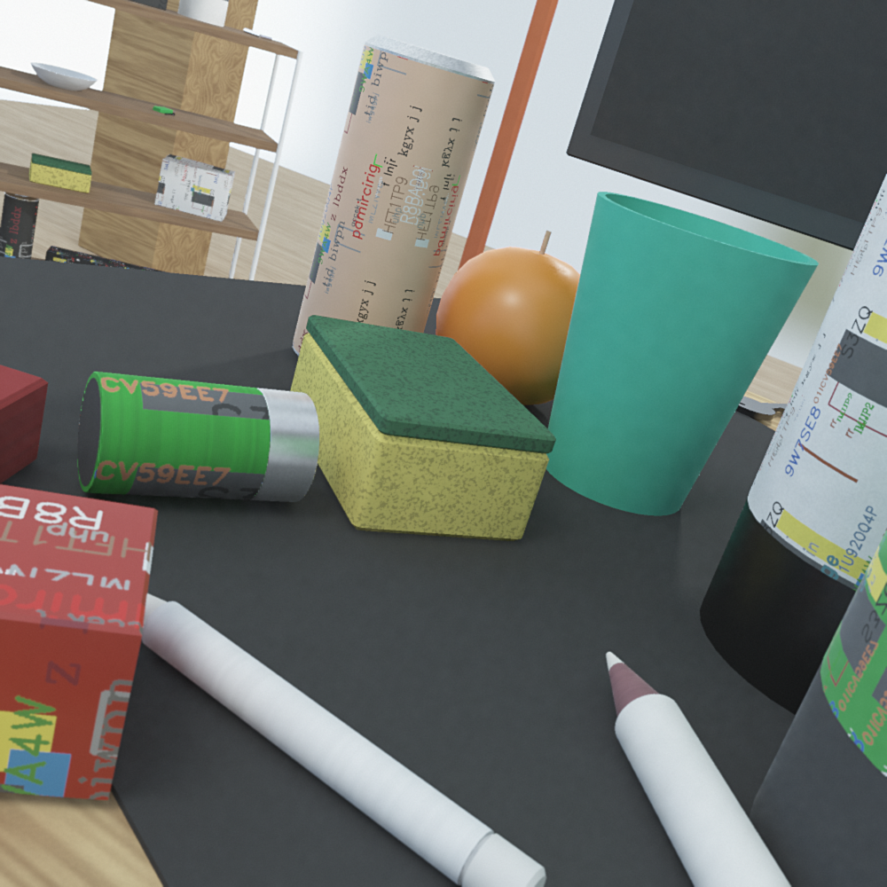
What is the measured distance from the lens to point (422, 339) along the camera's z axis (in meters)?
0.375

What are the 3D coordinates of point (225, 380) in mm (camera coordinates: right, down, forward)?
(-83, -24, 388)

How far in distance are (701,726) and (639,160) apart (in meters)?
0.287

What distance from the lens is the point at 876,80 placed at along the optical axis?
412 millimetres

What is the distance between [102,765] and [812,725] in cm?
13.9

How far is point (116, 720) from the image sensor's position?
0.174 metres

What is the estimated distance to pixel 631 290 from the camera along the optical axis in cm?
35.0

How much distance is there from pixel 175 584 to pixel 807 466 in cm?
16.8

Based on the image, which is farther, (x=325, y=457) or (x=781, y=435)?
(x=325, y=457)

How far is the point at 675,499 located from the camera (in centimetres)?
38.5

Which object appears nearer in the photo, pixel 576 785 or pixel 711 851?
pixel 711 851

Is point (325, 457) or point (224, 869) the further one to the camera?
point (325, 457)

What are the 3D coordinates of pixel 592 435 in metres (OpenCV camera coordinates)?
(0.055, -0.003, 0.373)

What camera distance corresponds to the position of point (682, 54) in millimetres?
445

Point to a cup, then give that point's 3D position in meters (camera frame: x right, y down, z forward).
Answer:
(663,348), at (0.076, -0.033, 0.350)

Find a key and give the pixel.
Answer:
(759,409)

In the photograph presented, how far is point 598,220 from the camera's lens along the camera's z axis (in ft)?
1.190

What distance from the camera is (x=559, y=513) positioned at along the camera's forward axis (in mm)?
360

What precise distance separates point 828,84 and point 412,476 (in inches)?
10.22
